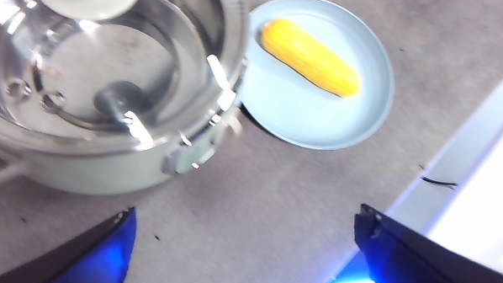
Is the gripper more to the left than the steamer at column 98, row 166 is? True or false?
false

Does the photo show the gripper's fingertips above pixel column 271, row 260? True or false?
true

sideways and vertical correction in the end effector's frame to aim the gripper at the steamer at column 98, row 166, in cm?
left 10.5, down 4.0

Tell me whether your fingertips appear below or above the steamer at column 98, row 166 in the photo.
below

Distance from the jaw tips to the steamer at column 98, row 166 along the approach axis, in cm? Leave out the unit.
13.3

